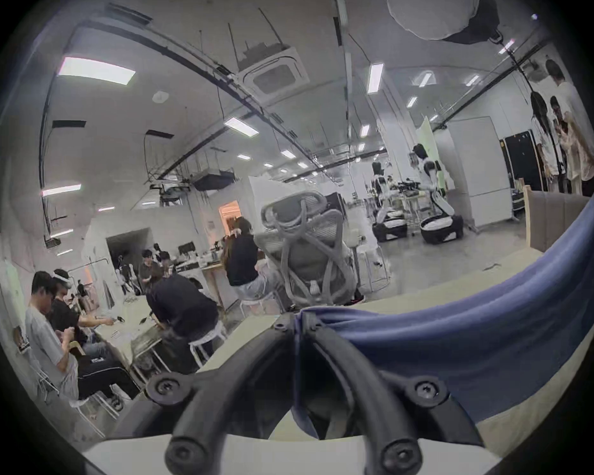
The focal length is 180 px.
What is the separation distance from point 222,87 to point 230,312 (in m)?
3.66

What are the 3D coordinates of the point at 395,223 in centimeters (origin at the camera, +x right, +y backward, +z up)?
(191.4, -318.7, 27.6)

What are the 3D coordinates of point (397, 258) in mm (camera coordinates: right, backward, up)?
(1481, -2403, -301)

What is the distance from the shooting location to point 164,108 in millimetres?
3286

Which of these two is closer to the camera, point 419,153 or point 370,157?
point 419,153

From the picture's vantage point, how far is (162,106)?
3162mm

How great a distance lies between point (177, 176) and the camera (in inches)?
232.09

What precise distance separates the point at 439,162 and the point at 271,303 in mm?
3539

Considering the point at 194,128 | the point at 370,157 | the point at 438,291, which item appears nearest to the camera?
the point at 438,291

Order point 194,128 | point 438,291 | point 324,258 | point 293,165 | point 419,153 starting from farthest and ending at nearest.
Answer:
1. point 293,165
2. point 194,128
3. point 419,153
4. point 324,258
5. point 438,291

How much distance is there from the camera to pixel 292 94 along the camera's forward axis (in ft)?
15.56

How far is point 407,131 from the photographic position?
4.23 m

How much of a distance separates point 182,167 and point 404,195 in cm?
755.2

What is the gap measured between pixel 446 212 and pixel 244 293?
2975 millimetres

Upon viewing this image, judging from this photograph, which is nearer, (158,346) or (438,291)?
(438,291)

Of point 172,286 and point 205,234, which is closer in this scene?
point 172,286

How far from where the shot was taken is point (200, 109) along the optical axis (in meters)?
4.02

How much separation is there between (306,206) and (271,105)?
609.2 centimetres

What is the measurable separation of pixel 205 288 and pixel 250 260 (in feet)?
4.00

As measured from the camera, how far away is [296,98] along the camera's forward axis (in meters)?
5.00

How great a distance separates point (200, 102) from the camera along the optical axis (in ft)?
12.23

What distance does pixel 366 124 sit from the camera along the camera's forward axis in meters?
5.61

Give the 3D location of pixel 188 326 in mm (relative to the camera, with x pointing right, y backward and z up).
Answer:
(-705, -951, -579)
